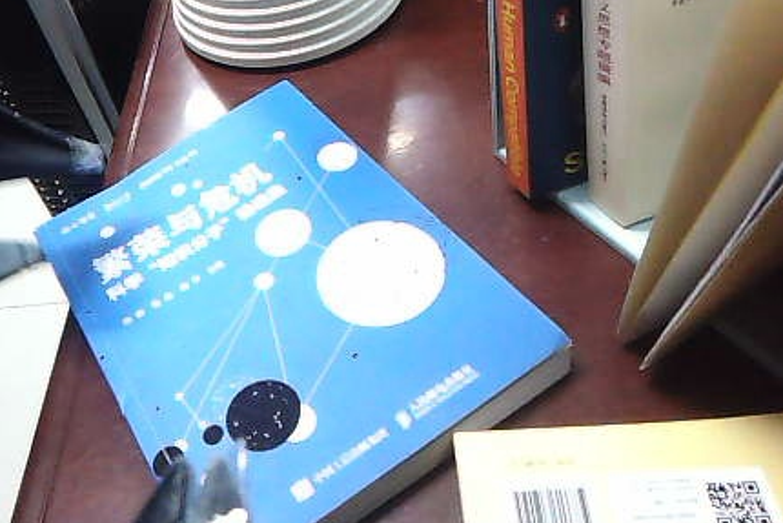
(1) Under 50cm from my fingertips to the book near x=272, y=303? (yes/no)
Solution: yes
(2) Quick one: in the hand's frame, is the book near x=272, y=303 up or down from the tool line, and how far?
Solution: down 18.4cm
